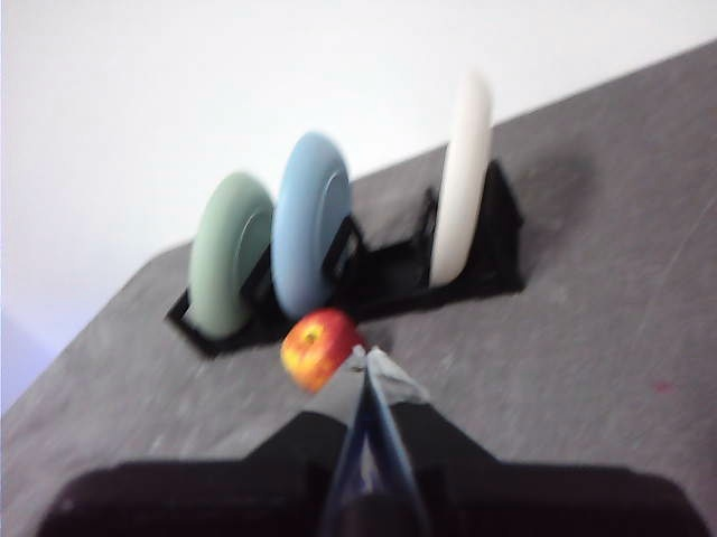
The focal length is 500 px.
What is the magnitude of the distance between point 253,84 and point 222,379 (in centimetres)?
48.7

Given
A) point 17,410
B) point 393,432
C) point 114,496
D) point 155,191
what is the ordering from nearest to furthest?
1. point 114,496
2. point 393,432
3. point 17,410
4. point 155,191

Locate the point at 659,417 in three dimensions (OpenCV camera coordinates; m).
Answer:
(0.174, 0.090, 0.303)

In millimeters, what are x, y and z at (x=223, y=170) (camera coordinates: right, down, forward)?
(-265, -178, 931)

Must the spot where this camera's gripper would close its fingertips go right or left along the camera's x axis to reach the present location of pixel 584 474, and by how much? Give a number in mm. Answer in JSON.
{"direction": "right", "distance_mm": 25}

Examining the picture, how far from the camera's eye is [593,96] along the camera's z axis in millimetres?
663

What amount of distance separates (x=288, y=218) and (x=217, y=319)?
0.596 ft

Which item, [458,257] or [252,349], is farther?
[252,349]

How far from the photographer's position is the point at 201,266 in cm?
51.7

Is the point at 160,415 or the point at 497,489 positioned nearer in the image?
the point at 497,489

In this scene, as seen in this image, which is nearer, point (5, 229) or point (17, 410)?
point (17, 410)

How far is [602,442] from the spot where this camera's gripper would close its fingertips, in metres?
0.24

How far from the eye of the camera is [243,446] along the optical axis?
0.47 meters

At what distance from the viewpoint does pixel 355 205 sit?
778 millimetres

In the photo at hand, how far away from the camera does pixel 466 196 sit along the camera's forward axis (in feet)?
1.28

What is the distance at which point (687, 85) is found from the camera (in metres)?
0.57

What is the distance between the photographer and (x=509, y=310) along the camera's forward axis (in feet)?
1.43

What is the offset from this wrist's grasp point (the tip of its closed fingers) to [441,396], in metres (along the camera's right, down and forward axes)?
(0.059, 0.076, 0.264)

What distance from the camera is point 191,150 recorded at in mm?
920

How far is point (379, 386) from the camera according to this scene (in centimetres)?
10.8

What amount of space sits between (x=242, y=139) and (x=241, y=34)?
0.571 feet

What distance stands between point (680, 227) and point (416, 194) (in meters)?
0.35

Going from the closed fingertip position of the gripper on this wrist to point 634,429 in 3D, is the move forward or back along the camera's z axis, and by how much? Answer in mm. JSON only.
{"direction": "forward", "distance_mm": 171}

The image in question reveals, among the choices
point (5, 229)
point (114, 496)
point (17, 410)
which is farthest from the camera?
point (5, 229)

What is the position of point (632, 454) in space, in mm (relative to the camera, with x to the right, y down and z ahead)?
(153, 109, 294)

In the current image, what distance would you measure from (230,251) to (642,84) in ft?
1.75

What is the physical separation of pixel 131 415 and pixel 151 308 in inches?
11.25
